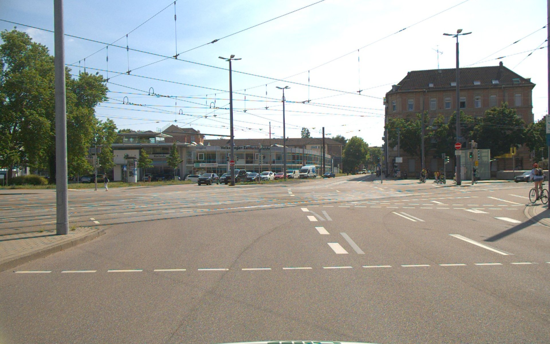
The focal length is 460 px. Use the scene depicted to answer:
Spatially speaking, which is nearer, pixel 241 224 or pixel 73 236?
pixel 73 236

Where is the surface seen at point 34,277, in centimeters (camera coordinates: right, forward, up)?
(-367, 692, -154)

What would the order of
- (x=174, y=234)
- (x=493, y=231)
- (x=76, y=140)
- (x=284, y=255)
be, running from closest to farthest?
(x=284, y=255) → (x=174, y=234) → (x=493, y=231) → (x=76, y=140)

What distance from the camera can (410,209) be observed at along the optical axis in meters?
19.3

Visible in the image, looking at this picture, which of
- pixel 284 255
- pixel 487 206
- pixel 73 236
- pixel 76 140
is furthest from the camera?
pixel 76 140

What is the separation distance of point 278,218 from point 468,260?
7.88 m

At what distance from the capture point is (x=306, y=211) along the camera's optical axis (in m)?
17.8

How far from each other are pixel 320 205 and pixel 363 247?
10.6 meters

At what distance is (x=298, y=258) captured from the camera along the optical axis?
343 inches

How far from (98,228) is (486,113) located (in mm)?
74488

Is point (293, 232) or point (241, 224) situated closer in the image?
point (293, 232)

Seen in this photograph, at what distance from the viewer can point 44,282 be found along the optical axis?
260 inches

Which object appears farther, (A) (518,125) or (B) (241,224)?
(A) (518,125)

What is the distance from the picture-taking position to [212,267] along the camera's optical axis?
7.72 meters

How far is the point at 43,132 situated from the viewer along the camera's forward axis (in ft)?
190

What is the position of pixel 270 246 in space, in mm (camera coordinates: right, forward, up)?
(-199, 10071, -1607)

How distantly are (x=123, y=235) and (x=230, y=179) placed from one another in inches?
1871

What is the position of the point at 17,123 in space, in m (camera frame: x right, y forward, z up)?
(-33.57, 59.28, 5.55)

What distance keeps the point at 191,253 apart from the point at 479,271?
5.24 metres

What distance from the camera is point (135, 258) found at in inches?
340

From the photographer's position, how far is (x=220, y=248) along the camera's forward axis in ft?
32.0

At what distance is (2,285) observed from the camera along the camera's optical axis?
20.9 feet

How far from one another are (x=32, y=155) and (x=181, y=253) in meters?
75.0
